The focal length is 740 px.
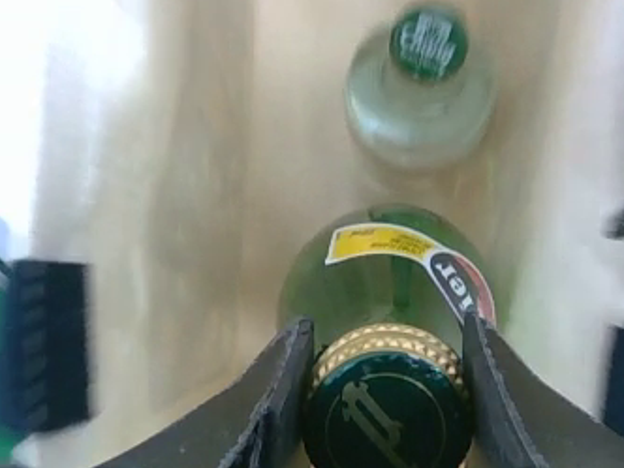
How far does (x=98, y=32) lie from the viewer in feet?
0.665

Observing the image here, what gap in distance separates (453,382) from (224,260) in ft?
0.873

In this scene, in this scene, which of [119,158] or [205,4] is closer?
[119,158]

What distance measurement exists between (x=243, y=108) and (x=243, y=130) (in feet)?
0.040

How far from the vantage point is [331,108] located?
42.1 centimetres

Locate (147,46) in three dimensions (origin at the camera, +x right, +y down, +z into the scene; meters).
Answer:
(-0.049, -0.057, 0.230)

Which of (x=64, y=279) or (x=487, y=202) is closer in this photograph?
(x=64, y=279)

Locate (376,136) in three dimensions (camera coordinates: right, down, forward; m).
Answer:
(0.027, -0.040, 0.304)

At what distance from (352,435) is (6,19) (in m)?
0.426

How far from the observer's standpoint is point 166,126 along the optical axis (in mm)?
260

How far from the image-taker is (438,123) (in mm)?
290

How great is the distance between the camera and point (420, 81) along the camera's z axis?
0.256m

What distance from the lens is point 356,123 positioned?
0.310 metres

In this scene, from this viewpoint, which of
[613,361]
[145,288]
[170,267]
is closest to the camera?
[613,361]

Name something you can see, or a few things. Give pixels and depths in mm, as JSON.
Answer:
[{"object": "beige canvas bag", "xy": [292, 70], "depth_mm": 424}]

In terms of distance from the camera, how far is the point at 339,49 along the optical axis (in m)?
0.422

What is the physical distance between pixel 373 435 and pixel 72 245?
122 mm

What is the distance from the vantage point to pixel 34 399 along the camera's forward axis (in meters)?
0.170
